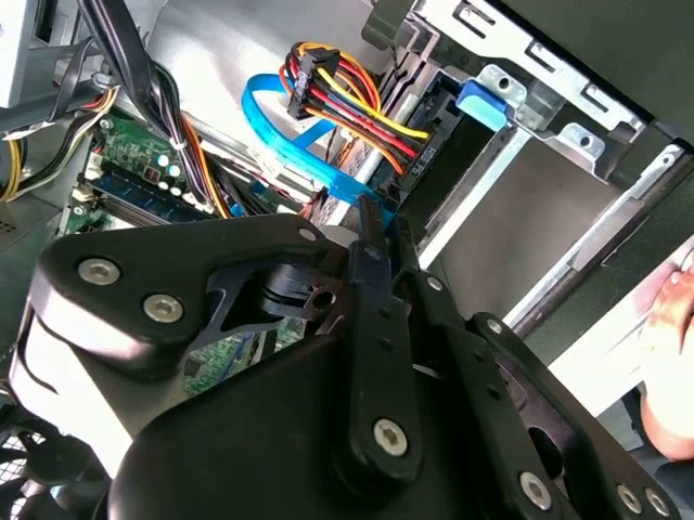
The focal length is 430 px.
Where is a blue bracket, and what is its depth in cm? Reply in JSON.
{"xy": [483, 105], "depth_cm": 13.6}
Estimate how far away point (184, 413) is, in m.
0.06
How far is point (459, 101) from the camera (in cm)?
13.9
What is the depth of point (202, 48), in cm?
27.6
